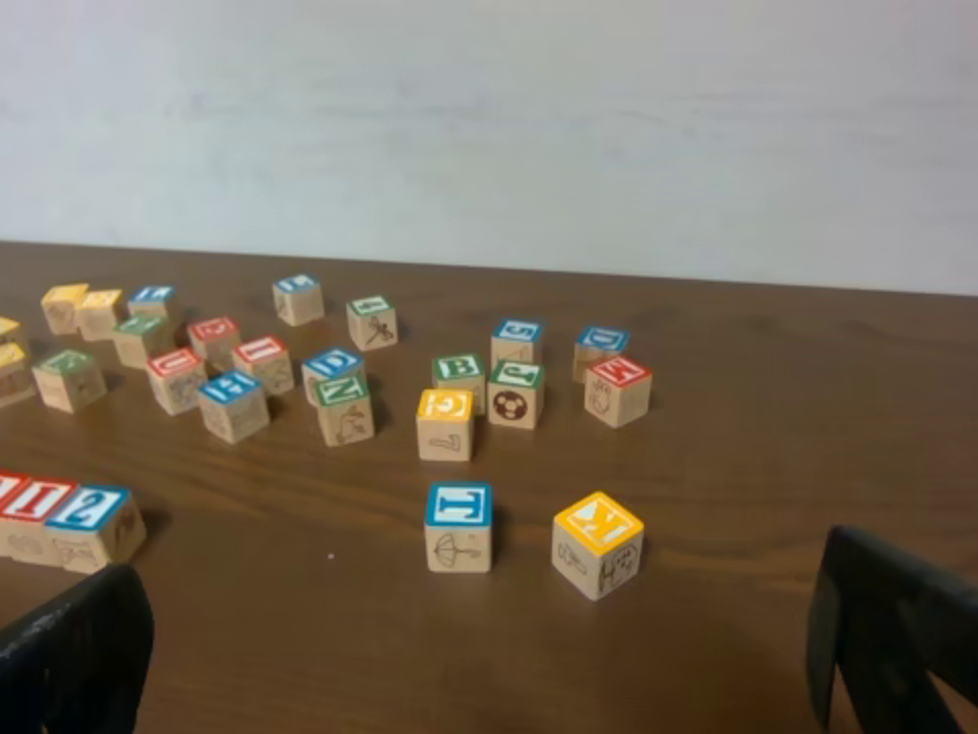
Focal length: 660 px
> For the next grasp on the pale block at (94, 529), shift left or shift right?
left
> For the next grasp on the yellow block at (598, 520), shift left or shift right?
right
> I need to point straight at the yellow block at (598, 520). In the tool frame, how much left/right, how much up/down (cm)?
right 6.0 / down 11.7
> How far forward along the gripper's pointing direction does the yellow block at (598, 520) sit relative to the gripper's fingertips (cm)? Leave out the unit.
17.1
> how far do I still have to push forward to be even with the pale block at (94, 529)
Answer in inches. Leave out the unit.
6.8
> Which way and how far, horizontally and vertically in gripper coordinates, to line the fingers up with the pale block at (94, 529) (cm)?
left 17.1 / down 12.5
